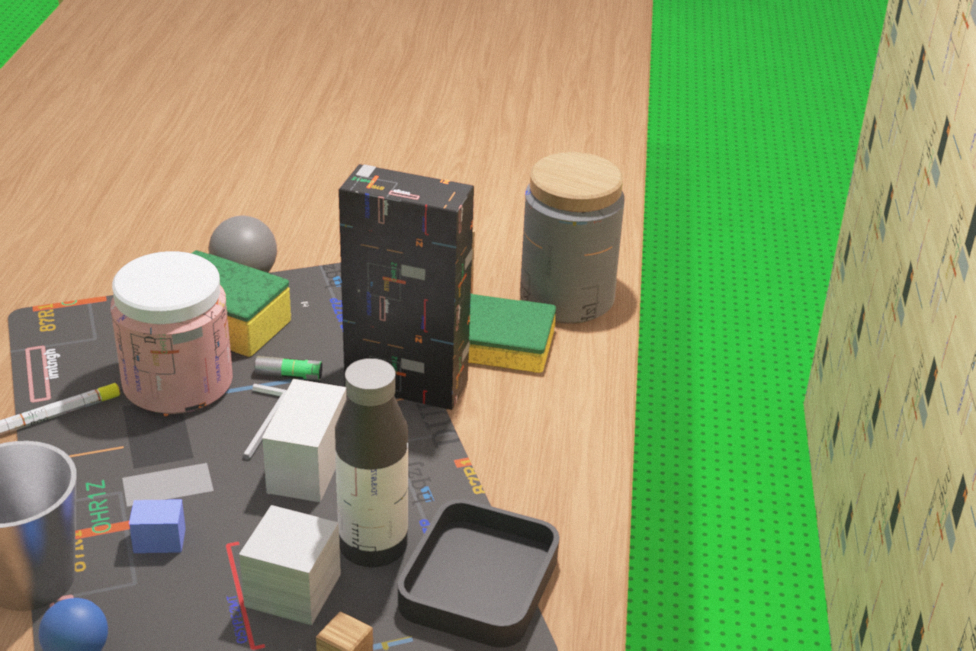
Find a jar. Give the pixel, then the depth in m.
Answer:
(572, 235), 1.096 m

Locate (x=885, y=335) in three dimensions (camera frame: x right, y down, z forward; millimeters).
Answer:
(457, 12, 1616)

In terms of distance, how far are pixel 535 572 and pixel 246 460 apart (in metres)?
0.229

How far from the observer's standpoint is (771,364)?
2.245 metres

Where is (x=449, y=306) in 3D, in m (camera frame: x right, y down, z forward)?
(-0.027, -0.013, 0.999)

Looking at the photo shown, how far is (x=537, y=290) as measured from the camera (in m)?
1.137

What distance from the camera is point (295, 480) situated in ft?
3.150

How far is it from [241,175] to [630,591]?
32.14 inches

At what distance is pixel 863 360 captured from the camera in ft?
5.679

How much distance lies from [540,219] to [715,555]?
3.026 ft

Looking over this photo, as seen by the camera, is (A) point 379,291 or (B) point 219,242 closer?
(A) point 379,291

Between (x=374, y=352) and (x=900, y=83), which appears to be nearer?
(x=374, y=352)

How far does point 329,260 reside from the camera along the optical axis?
3.992 feet

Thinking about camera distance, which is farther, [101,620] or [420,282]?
[420,282]

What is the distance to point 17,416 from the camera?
3.332 ft

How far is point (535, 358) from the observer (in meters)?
1.086

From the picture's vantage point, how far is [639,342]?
2.282 meters

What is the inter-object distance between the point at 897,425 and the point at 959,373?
238mm
